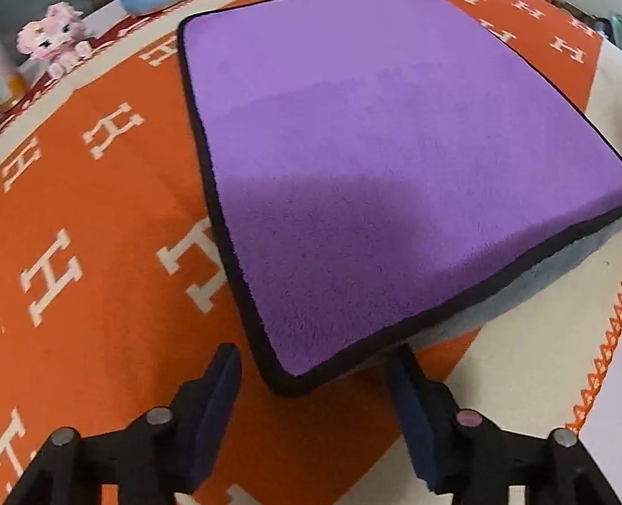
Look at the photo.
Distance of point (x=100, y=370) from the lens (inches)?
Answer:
5.3
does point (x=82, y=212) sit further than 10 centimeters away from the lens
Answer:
yep
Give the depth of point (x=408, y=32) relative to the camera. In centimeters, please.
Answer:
24.5
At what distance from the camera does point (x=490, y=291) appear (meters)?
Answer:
0.113
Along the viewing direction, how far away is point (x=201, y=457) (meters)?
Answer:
0.069
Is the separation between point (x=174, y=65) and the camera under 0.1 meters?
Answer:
nope
